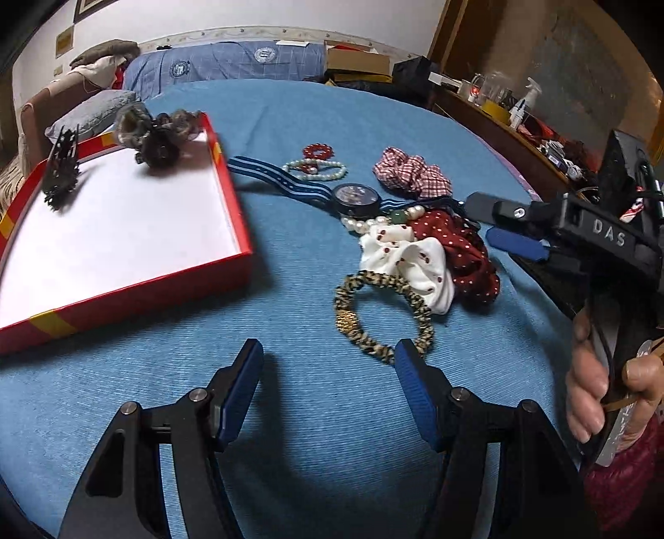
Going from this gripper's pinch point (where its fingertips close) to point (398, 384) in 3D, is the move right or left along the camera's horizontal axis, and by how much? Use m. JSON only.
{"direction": "right", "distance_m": 0.039}

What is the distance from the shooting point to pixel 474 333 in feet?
0.543

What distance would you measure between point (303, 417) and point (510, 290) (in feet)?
0.724

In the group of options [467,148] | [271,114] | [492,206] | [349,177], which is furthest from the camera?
[467,148]

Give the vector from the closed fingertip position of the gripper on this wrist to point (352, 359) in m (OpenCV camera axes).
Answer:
(0.013, 0.012, 0.006)

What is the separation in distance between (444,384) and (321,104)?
511mm

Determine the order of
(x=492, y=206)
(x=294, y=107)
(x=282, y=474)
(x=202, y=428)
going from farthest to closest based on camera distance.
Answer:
1. (x=294, y=107)
2. (x=492, y=206)
3. (x=282, y=474)
4. (x=202, y=428)

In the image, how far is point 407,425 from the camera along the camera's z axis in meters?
0.118

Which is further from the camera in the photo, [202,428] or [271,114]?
[271,114]

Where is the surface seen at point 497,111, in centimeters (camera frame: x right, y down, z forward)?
(59.1, -58.3, 60.7)

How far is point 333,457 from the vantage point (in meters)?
0.102

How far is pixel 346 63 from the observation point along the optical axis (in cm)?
98.1

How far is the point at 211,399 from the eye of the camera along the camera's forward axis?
2.74 inches

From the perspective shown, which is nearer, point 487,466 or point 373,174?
point 487,466

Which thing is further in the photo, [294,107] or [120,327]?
[294,107]

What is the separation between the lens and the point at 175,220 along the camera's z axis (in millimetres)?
163

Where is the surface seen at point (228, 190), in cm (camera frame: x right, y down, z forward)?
(-7.3, -6.2, 16.5)

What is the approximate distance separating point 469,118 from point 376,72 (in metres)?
0.602

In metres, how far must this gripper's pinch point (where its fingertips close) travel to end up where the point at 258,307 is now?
0.047

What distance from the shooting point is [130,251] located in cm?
13.7

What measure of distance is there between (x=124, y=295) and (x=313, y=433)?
120mm

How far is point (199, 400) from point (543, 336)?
27.7 cm

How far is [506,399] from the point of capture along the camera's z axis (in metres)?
0.135

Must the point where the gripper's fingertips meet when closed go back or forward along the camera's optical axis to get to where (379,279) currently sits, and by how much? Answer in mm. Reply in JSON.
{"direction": "forward", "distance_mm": 21}

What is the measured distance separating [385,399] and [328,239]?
11.9 cm

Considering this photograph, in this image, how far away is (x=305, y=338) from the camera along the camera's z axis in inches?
5.47

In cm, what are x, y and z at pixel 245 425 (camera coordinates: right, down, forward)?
(-4.1, 7.2, 10.3)
